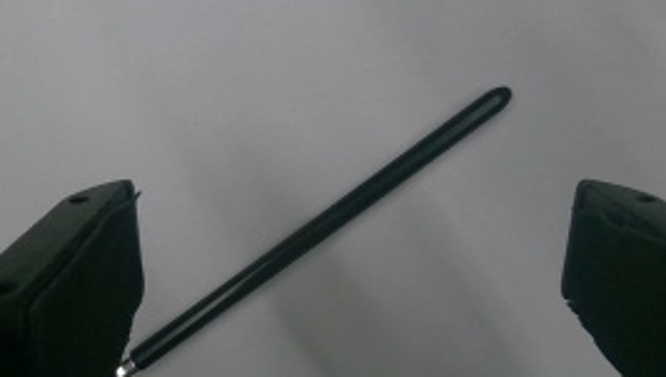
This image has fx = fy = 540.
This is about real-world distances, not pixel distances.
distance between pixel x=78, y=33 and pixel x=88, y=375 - 10 cm
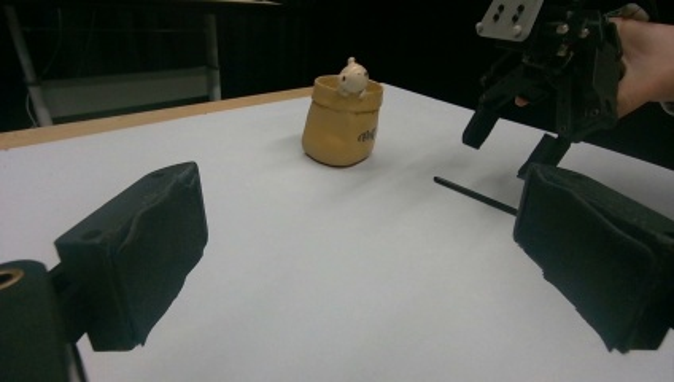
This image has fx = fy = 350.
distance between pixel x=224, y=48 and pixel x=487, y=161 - 198 cm
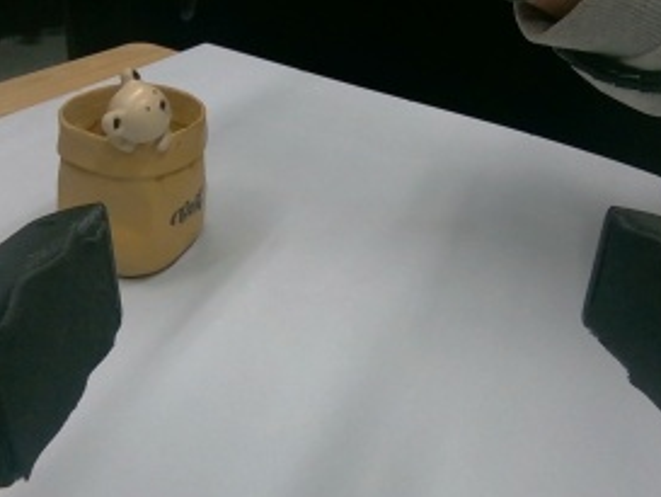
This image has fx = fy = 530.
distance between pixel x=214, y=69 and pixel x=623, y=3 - 42 cm
